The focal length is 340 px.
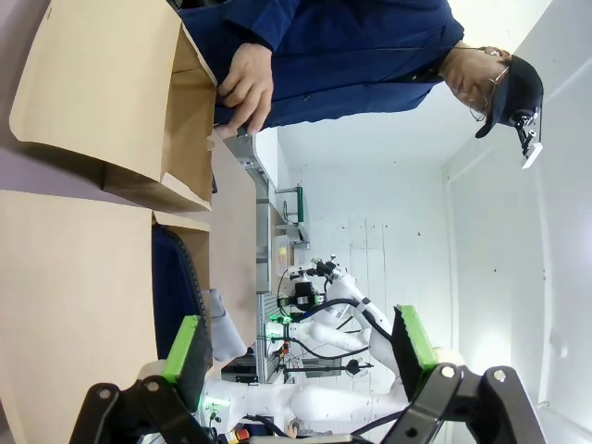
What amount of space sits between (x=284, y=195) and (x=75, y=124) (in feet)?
7.60

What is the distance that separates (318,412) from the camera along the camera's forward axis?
34.41 inches

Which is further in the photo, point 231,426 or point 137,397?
point 231,426

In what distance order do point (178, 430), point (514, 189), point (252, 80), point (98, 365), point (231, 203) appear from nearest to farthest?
point (178, 430)
point (98, 365)
point (252, 80)
point (231, 203)
point (514, 189)

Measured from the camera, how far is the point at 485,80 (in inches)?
21.55

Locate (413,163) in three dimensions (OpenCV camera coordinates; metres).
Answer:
(1.414, -0.763, 3.805)

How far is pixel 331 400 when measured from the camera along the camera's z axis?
0.89 m

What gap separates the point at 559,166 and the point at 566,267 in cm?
67.3

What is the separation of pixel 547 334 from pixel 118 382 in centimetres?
248.9

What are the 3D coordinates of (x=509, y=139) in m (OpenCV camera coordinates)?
(1.799, -0.740, 2.364)

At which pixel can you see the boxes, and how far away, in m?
[103,83], 0.260 m

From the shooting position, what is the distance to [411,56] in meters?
0.57

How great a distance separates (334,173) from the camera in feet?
12.91

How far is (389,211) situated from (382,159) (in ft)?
2.01

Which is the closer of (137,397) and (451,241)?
(137,397)

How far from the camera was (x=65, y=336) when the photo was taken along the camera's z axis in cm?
22.0

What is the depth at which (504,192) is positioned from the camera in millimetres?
2470

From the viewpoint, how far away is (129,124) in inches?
11.88
